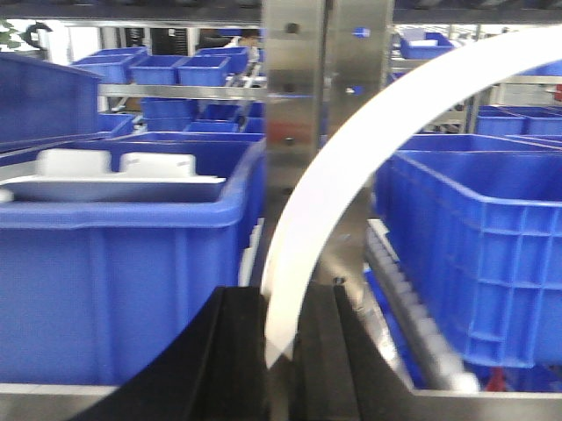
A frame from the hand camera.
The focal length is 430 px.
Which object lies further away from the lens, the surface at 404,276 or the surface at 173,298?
The surface at 404,276
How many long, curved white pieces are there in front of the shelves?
There is one long, curved white piece.
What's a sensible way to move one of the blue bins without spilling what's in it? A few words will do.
Keep it level and upright
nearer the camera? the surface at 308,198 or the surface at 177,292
The surface at 308,198
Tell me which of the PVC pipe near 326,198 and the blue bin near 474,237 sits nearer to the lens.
The PVC pipe
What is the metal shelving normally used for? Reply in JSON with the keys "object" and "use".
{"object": "metal shelving", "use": "holding and organizing stored items"}
